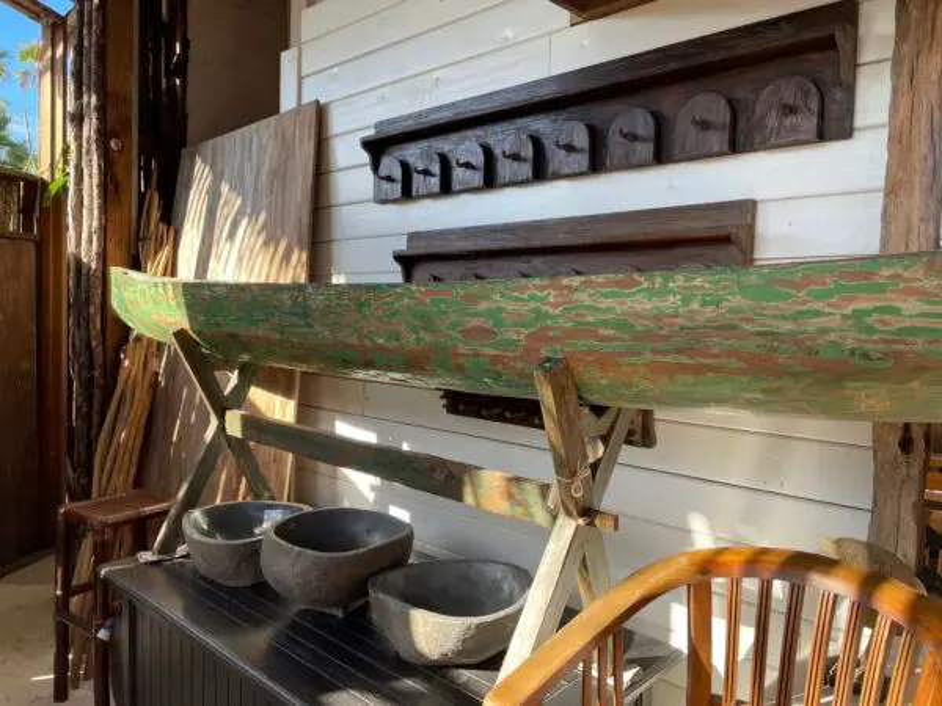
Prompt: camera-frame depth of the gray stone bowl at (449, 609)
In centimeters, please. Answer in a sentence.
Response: Measured from the camera, the gray stone bowl at (449, 609) is 287.0 centimeters away.

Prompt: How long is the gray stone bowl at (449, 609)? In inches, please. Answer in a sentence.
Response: Lengthwise, the gray stone bowl at (449, 609) comes in at around 15.7 inches.

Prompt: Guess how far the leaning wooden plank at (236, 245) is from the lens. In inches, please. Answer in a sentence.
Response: Seen from the camera, the leaning wooden plank at (236, 245) lies at a depth of 158.7 inches.

